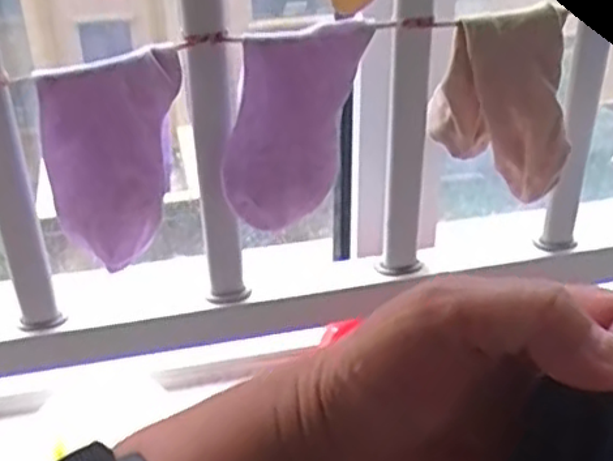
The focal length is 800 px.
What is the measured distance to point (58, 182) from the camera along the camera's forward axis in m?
0.45

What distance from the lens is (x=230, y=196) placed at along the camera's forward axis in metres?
0.49

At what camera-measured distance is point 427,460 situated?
10.04 inches

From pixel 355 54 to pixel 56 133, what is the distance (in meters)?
0.18

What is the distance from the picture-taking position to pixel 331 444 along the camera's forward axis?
0.25 m

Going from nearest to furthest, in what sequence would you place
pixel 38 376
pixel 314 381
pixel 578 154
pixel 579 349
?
pixel 579 349, pixel 314 381, pixel 578 154, pixel 38 376

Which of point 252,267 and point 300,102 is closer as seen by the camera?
point 300,102

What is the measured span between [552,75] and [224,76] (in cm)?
20.3

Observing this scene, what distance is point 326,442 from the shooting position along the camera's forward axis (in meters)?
0.25

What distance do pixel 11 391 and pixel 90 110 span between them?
0.32 meters

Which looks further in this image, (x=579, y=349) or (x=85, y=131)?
(x=85, y=131)

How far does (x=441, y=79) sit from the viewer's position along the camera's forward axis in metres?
0.50

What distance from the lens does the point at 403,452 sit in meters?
0.25

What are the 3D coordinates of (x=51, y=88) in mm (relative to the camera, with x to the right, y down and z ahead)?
(-137, -76, 426)

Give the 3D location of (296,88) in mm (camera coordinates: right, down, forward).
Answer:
(-6, -83, 464)

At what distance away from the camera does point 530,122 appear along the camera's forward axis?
1.649 feet

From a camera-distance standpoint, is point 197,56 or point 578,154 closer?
point 197,56

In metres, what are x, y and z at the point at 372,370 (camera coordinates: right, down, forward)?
(0.020, 0.042, 0.239)

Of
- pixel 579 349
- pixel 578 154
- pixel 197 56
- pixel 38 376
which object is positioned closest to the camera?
pixel 579 349

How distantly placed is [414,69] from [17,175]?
244mm

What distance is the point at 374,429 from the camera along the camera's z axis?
24.7 cm

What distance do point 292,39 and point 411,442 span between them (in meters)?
0.27

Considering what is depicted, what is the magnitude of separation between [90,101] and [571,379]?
1.040 feet
